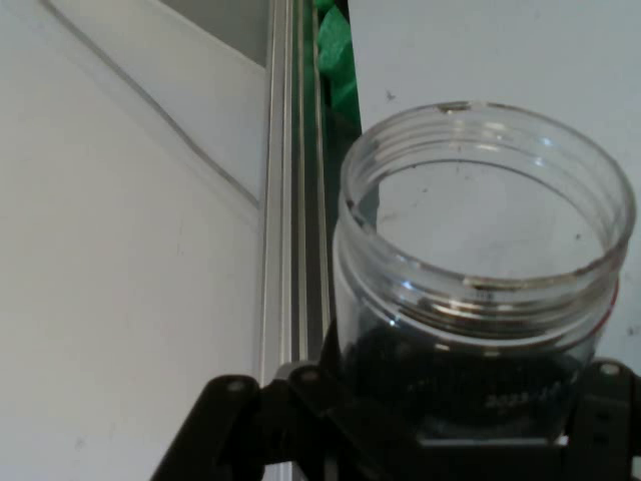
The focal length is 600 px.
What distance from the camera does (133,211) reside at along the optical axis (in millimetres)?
608

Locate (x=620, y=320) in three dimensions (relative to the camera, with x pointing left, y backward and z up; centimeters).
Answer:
(-14.7, -29.9, -3.9)

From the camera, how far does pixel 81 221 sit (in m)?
0.56

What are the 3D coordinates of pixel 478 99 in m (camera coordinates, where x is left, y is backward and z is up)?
(-0.116, -0.447, 0.103)

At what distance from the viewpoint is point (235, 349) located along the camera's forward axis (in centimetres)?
60.4

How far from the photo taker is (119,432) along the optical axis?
0.49m

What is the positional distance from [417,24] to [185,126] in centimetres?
30.0

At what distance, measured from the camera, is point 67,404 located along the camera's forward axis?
1.564 feet

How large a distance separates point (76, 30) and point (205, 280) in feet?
1.04

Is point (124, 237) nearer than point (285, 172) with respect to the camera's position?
Yes

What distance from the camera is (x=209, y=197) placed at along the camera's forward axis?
0.69 metres

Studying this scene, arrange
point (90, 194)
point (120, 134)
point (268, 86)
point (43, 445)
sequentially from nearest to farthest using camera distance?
point (43, 445) < point (90, 194) < point (120, 134) < point (268, 86)

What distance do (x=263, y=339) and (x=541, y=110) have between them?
329 mm

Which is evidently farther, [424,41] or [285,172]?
[285,172]

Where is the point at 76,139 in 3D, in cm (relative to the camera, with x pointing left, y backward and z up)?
(24.3, -60.8, 10.0)

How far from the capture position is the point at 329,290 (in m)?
0.61

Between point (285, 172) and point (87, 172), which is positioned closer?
point (87, 172)

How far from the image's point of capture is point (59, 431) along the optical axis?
46.3cm

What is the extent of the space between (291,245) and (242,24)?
443mm

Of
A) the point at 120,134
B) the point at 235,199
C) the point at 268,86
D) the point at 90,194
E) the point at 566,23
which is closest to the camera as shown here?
the point at 566,23

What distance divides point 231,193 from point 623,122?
460 millimetres

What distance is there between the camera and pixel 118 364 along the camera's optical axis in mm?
520

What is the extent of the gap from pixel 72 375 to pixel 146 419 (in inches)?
2.79
